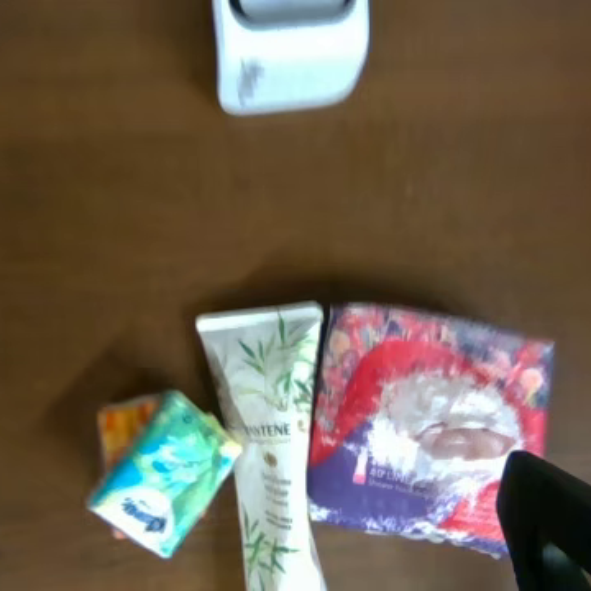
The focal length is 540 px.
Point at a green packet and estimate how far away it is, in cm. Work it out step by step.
Pixel: (151, 498)
Endpoints: (124, 534), (210, 416)
Apparent size = √((210 − 124)² + (534 − 416)²) = 146 px
Real size ≈ 7.8 cm
Distance from the camera = focal length × real size ÷ apparent size = 540 × 7.8 ÷ 146 = 28.8 cm
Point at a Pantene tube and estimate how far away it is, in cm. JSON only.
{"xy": [261, 342], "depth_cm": 32.1}
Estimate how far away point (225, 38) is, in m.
0.304
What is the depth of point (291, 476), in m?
0.297
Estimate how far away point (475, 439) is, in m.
0.284
